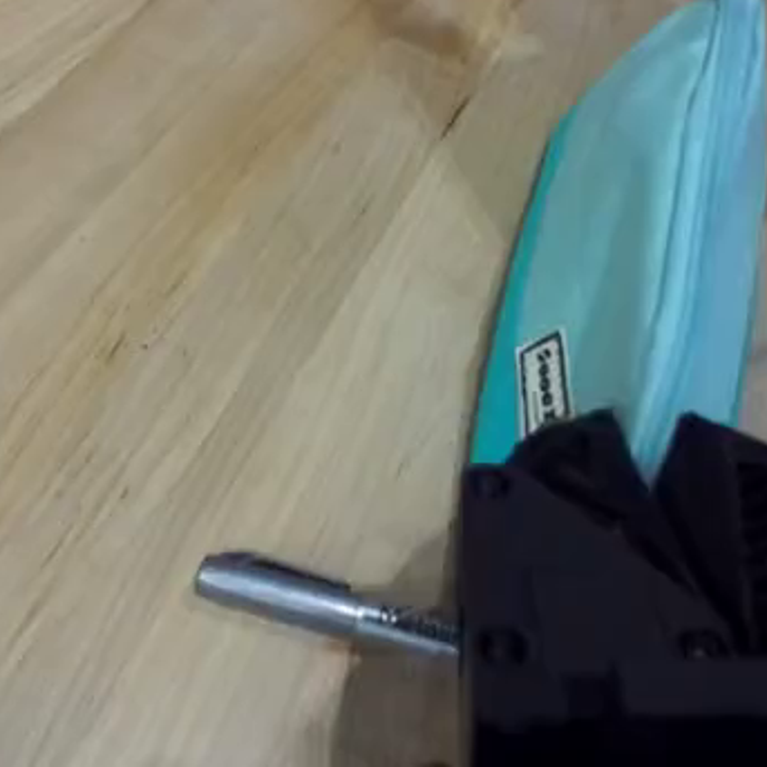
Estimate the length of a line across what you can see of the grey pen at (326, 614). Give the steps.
Actual size: about 1.4 cm
Opposite edges: (321, 634), (336, 582)
Size in the image = sqrt((336 - 321)^2 + (634 - 582)^2) = 54 px
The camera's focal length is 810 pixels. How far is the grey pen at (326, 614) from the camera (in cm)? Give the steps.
Distance from the camera = focal length * actual size / size in the image = 810 * 1.4 / 54 = 21.0 cm
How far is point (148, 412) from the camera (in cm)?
25.0
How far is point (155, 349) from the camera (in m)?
0.26
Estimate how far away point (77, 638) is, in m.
0.21
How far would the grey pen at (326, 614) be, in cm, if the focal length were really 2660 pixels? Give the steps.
Distance from the camera = focal length * actual size / size in the image = 2660 * 1.4 / 54 = 69.0 cm
